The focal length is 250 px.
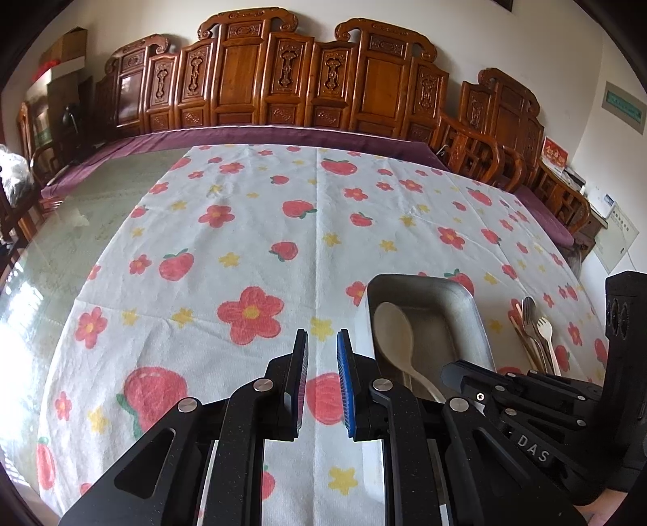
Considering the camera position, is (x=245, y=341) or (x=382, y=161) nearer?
(x=245, y=341)

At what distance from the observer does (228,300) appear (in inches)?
10.02

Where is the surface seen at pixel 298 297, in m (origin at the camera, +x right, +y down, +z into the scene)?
(-0.027, 0.024, 0.269)

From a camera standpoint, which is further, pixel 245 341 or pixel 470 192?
pixel 470 192

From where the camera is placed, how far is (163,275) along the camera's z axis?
0.861 feet

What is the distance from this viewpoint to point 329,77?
0.906 metres

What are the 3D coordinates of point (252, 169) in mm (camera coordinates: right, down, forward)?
(-141, -211, 453)

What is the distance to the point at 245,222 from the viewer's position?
0.341 metres

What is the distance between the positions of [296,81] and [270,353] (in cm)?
121.2

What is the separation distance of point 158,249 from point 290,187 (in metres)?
0.244

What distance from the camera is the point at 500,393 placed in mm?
109

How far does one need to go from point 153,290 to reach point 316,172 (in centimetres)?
36.9

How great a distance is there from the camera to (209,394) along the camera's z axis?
18.7 centimetres

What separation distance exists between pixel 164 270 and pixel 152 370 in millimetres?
131

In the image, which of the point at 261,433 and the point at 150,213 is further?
the point at 150,213

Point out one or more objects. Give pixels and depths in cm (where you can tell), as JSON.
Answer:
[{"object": "tray", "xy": [468, 300], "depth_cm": 23.1}, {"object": "glass-topped table", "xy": [81, 227]}, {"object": "cream spoon", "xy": [392, 334], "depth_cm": 22.3}]

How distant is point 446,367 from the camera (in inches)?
6.08

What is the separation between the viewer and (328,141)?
0.905 metres
